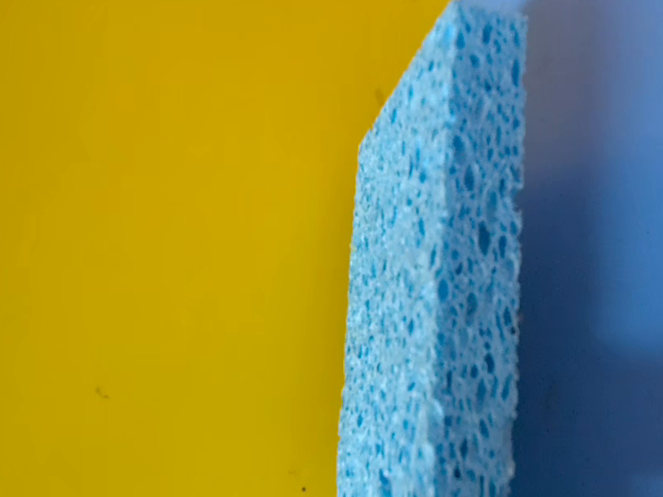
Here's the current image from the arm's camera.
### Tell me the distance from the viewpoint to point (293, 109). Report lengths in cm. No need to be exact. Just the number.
19

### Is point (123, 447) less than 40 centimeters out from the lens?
yes

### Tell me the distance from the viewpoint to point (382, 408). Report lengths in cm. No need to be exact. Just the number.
12

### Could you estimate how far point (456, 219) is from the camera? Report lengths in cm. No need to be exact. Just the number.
10

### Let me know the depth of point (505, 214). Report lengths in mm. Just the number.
99

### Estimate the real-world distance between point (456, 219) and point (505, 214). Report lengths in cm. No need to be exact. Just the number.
1

